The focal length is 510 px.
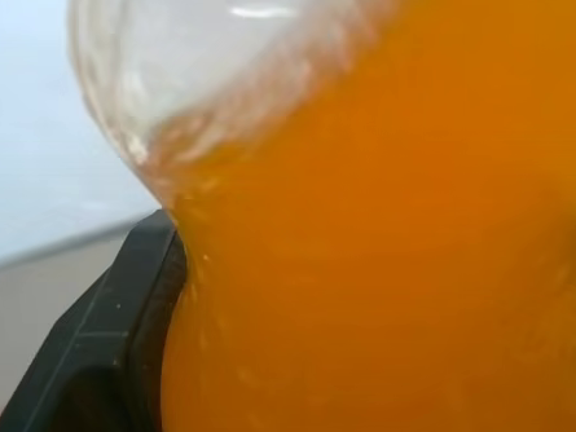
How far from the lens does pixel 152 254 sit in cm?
7.1

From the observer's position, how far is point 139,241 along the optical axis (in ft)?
0.246

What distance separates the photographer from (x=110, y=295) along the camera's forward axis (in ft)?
0.222

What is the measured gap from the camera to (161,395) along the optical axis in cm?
6.8

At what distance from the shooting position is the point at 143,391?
62 millimetres

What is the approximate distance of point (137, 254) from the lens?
0.237 feet
